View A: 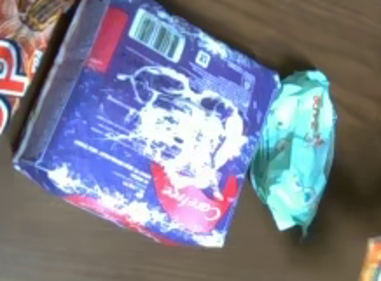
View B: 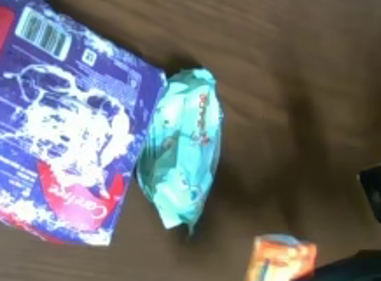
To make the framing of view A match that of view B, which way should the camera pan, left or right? Right
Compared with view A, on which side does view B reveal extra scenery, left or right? Right
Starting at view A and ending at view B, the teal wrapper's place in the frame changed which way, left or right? Left
